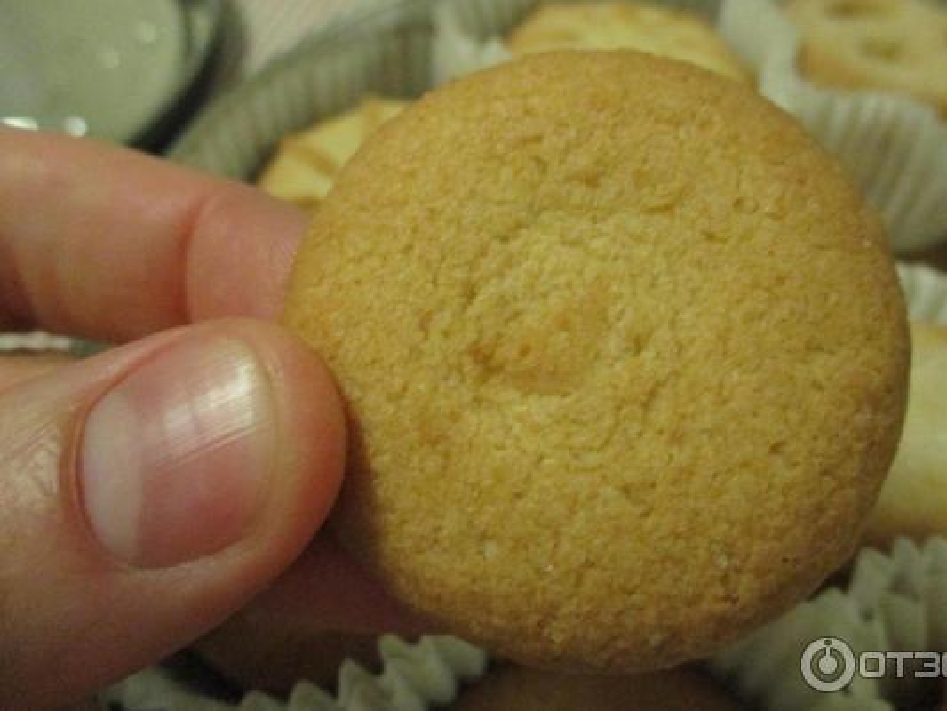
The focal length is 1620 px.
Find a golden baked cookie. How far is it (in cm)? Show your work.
Location: (603, 356)
Endpoints: (485, 73), (720, 644)
Span in the image = sqrt((720 - 485)**2 + (644 - 73)**2) = 617 px
Physical span ~ 4.5 cm
Distance = focal length * physical span / span in the image = 1620 * 4.5 / 617 = 11.8 cm
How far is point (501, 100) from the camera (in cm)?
12.5
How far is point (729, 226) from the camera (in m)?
0.120
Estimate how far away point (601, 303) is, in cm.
11.9
